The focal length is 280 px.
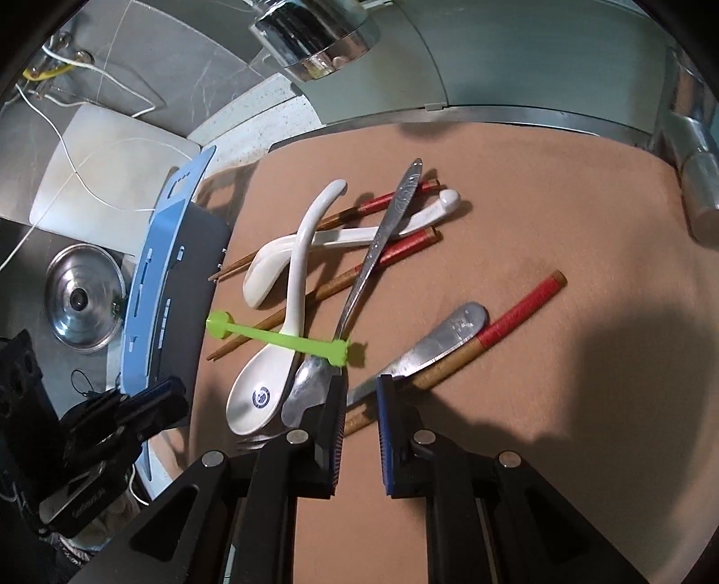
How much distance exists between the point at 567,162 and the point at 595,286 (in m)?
0.067

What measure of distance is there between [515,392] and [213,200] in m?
0.419

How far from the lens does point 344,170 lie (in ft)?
0.585

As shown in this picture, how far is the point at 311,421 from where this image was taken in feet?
0.296

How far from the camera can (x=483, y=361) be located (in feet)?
0.365

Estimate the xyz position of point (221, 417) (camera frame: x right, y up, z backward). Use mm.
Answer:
(-126, -95, -214)

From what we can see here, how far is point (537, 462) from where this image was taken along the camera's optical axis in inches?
3.51

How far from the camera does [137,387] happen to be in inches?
11.82

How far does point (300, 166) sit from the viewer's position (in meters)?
0.212

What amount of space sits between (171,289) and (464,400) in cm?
25.9

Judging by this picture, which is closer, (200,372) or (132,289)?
(200,372)

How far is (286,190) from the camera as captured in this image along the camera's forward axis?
0.215 metres

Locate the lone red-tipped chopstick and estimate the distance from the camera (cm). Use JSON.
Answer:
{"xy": [503, 323], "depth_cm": 10.4}

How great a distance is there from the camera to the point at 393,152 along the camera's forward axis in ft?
0.512

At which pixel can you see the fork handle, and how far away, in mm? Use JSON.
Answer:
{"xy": [431, 345], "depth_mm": 124}

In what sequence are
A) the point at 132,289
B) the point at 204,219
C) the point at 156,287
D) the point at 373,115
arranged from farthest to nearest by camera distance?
the point at 156,287
the point at 132,289
the point at 204,219
the point at 373,115

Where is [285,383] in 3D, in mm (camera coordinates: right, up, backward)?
(-45, -43, -157)

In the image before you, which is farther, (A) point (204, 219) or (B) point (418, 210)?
(A) point (204, 219)

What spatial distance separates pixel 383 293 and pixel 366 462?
0.090 meters
